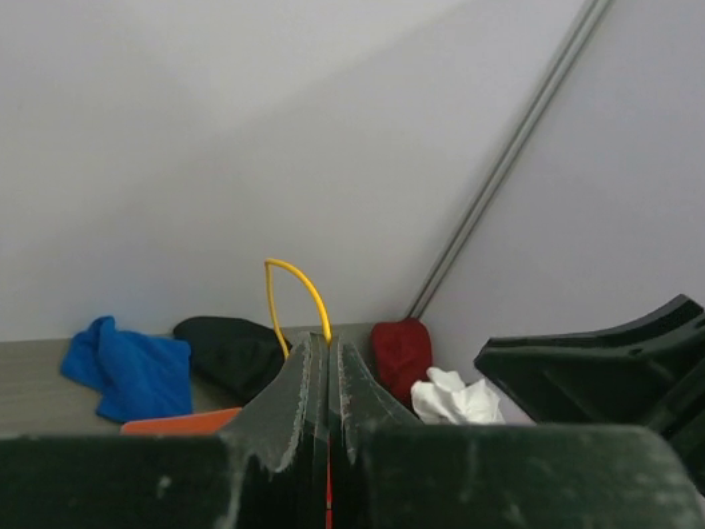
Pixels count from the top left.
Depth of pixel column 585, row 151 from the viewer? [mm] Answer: It's about 918 mm away.
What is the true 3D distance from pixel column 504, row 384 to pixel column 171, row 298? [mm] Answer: I'd say 692 mm.
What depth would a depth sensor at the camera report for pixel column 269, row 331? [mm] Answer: It's roughly 965 mm from the lens.
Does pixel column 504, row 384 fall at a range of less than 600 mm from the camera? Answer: yep
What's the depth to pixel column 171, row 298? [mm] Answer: Roughly 876 mm from the viewpoint.
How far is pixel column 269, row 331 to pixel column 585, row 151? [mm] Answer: I'd say 643 mm.
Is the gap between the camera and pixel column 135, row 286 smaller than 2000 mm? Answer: yep
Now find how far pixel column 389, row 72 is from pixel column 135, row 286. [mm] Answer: Somewhere around 517 mm.
